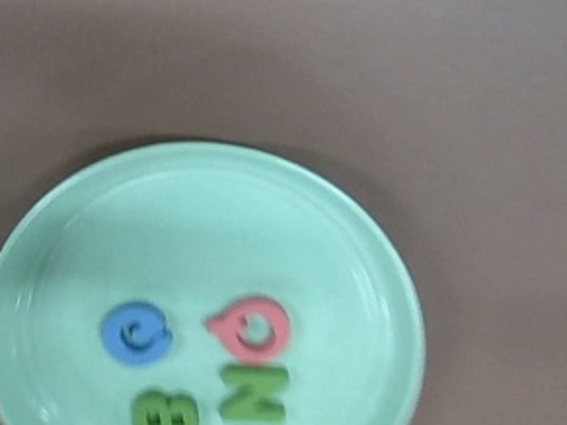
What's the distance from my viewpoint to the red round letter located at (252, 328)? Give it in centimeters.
35.6cm
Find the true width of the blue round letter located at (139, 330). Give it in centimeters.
3.2cm
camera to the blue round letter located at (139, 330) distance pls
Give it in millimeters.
356mm
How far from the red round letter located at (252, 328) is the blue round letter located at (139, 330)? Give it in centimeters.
5.3cm
